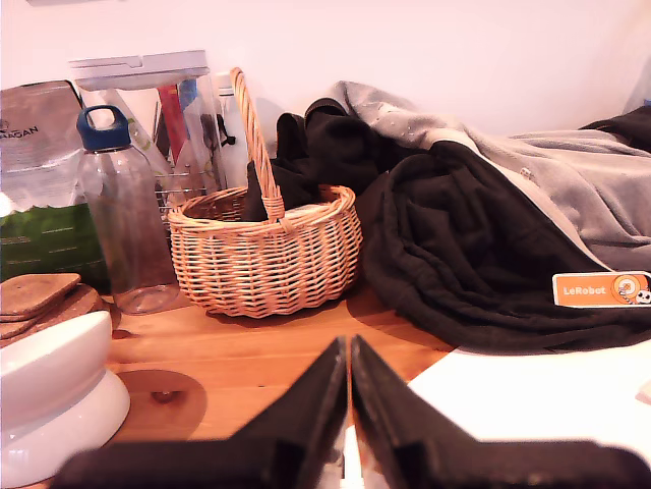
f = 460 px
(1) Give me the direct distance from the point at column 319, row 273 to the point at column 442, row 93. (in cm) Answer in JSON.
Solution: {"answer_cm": 38.5}
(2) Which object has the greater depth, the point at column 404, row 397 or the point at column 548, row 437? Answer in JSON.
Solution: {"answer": "point at column 548, row 437"}
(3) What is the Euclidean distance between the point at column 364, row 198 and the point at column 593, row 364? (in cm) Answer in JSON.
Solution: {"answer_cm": 28.0}
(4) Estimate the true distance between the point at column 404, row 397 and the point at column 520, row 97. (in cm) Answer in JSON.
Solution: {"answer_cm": 70.1}
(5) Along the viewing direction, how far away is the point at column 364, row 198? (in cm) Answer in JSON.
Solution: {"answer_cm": 53.0}
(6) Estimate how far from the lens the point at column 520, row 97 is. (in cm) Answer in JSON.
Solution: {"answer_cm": 69.0}
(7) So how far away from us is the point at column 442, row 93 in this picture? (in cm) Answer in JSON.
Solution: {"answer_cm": 70.3}
